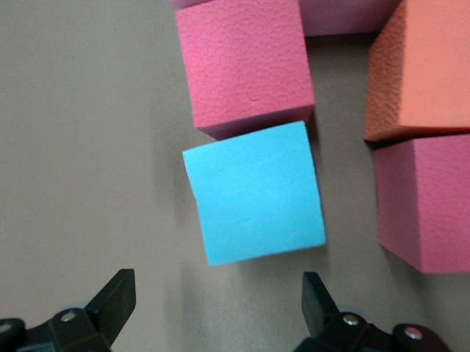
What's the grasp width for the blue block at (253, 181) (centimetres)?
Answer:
5.8 cm
